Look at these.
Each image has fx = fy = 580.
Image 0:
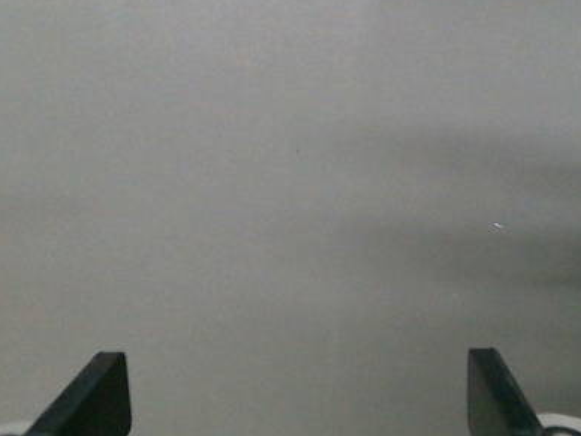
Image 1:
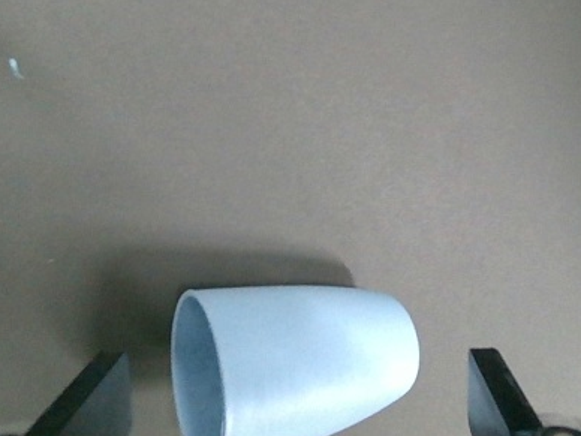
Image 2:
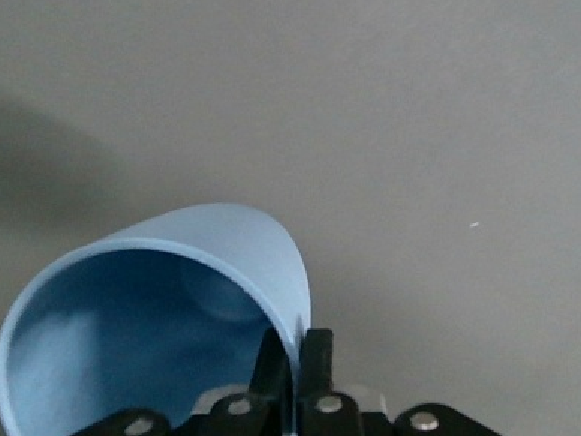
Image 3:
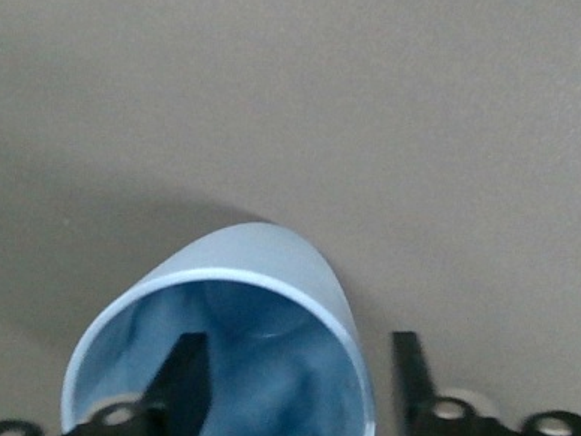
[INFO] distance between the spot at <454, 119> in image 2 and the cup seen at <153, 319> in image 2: 9.6 inches
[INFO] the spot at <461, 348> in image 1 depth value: 14.8 inches
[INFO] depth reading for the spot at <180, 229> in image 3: 9.8 inches
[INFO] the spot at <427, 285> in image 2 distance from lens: 16.7 inches
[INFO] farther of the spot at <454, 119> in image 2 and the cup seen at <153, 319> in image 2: The spot at <454, 119> in image 2
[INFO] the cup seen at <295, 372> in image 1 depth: 9.8 inches
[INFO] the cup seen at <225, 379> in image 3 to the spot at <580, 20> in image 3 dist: 7.8 inches
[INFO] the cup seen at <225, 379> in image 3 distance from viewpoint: 8.4 inches
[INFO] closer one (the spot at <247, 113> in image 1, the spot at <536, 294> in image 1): The spot at <247, 113> in image 1
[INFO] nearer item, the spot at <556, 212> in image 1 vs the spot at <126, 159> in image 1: The spot at <126, 159> in image 1
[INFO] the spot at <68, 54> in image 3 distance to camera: 9.4 inches
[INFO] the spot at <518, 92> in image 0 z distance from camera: 18.7 inches
